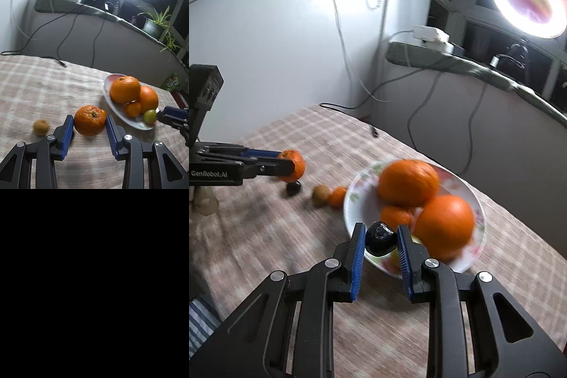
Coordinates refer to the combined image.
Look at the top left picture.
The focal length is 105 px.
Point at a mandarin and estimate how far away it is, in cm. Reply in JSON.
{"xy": [89, 120], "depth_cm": 11.0}
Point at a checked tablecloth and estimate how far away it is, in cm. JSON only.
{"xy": [23, 83], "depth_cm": 19.7}
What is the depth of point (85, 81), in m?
0.28
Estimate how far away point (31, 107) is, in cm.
16.8
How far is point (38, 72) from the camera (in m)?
0.23
